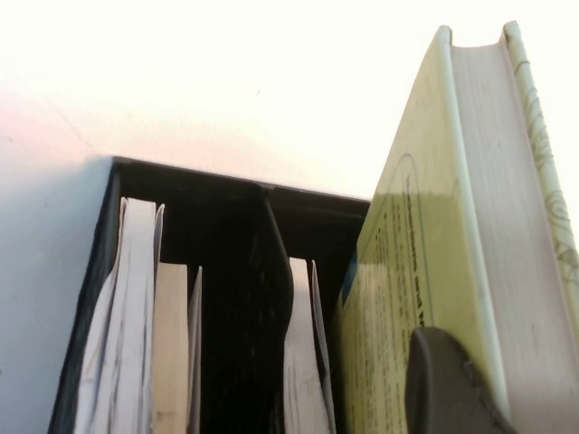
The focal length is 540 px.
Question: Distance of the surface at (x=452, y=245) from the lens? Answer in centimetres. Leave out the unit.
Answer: 12.3

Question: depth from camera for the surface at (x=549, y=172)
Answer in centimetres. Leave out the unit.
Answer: 11.8

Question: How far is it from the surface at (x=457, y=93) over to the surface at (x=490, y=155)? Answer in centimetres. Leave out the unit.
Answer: 1.8

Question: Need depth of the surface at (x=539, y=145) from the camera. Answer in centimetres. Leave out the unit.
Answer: 12.2

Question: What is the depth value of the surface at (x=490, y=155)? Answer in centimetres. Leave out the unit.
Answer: 12.3

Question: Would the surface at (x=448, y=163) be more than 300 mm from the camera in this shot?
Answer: no

